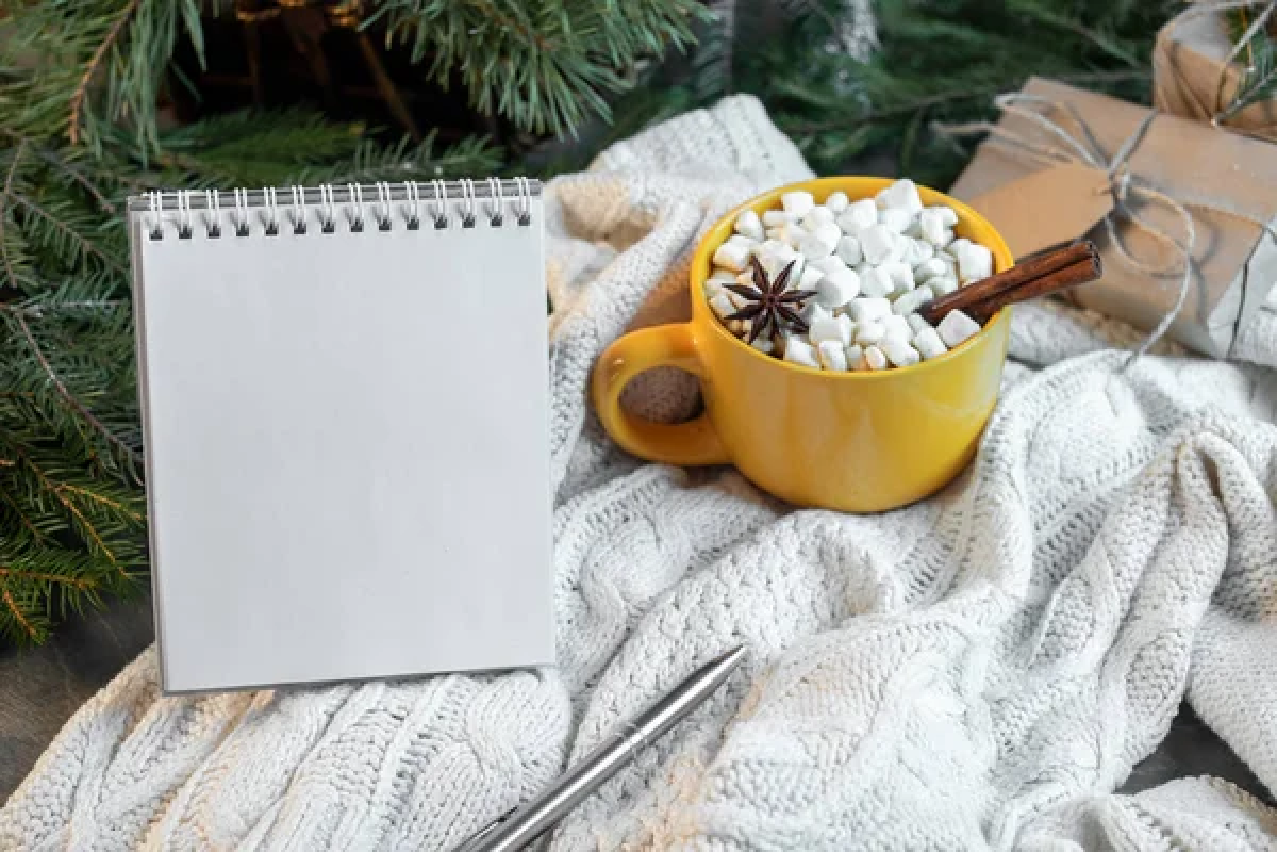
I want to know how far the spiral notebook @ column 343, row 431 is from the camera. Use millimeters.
I'd say 777 mm.
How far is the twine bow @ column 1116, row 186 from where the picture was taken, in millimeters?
Roughly 927 mm from the viewpoint.
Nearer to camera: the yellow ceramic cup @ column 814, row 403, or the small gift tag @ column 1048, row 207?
The yellow ceramic cup, I think.
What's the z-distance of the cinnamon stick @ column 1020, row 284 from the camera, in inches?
Its depth is about 31.9 in.
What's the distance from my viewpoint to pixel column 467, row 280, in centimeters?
77.1 cm, roughly.
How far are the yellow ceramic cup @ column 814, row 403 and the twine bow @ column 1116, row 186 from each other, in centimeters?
~18.8 cm
